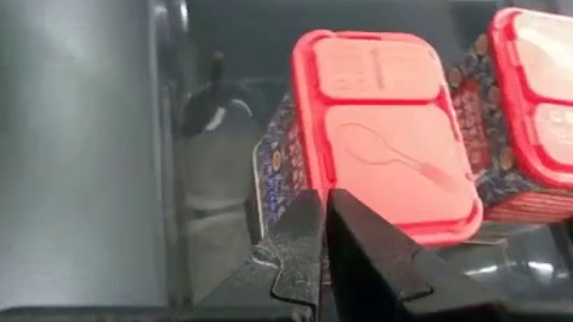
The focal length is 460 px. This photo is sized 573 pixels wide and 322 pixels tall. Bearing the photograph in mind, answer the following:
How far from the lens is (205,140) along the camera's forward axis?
0.206 metres

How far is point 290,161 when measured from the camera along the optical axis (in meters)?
0.138

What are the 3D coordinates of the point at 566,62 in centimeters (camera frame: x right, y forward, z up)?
(9.3, 14.9, 3.3)

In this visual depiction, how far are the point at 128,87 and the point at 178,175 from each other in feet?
0.164

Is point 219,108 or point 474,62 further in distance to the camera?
point 219,108

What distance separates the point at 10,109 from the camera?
196 millimetres

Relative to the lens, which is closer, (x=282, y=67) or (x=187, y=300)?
(x=187, y=300)

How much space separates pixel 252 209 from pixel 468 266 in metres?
0.099

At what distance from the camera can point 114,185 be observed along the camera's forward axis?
7.58 inches

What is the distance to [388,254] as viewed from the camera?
0.074m

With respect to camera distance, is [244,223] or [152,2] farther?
[244,223]

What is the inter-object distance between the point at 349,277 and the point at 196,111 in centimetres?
14.4

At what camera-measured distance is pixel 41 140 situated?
0.194m

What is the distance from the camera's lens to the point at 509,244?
21.2 cm

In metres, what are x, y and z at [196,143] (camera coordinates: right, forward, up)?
(-0.040, 0.205, 0.008)

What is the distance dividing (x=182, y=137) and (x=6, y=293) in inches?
3.50

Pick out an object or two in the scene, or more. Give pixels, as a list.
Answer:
- clear grey bin (173, 97)

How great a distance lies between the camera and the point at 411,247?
7.6 cm
